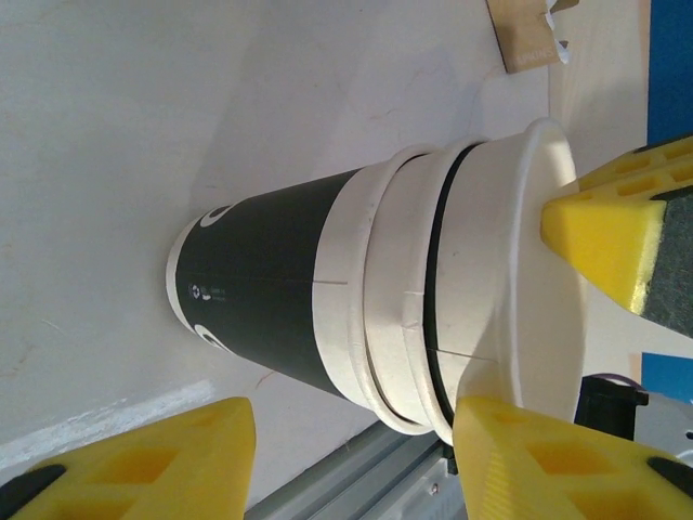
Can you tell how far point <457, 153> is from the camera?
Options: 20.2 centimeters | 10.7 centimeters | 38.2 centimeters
10.7 centimeters
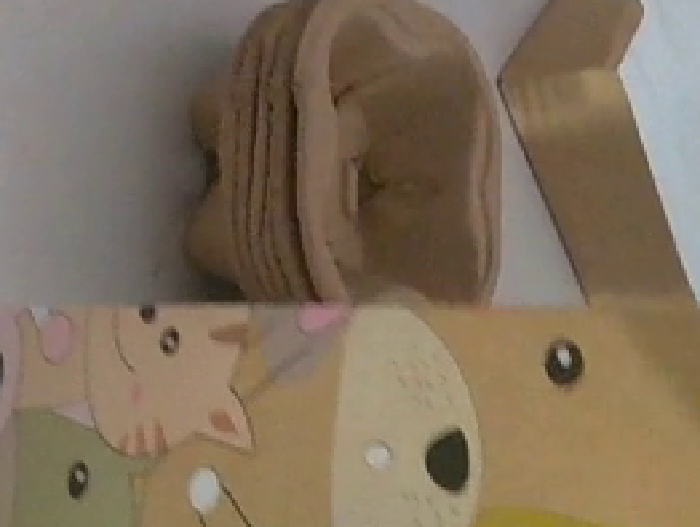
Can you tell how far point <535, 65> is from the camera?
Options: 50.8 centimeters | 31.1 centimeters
50.8 centimeters
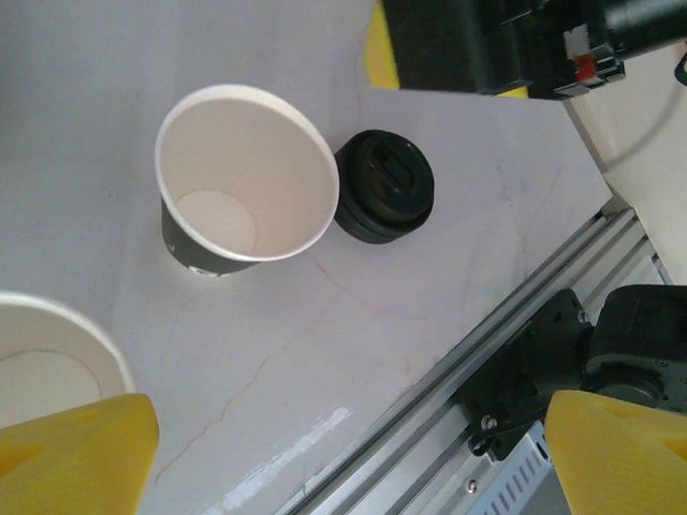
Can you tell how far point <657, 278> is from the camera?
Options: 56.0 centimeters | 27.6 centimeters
56.0 centimeters
